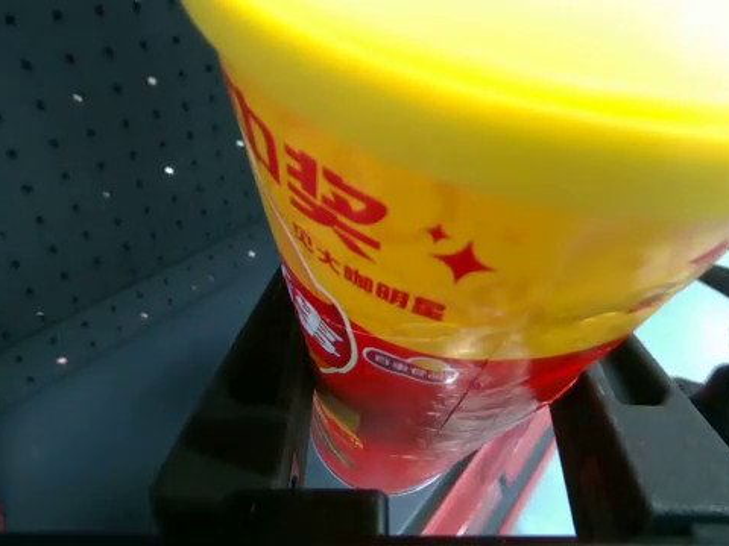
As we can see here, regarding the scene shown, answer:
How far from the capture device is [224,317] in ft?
1.52

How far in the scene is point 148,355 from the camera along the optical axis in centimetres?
41.9

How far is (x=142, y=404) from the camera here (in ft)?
1.25

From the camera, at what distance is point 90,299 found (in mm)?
389

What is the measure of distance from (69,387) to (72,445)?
0.05 meters

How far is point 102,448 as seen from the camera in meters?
0.35

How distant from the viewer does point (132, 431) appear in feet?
1.19

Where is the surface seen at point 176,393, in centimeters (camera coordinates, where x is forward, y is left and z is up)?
(39.5, 14.7, -9.5)

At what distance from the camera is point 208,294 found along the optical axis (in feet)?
1.60

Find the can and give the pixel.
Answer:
[489, 241]

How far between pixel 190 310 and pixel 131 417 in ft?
0.40

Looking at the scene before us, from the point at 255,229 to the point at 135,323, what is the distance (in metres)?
0.15

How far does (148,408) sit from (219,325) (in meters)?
0.10

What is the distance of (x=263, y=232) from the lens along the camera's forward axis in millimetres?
523

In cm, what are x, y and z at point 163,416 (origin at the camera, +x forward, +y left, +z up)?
(37.6, 15.0, -10.8)
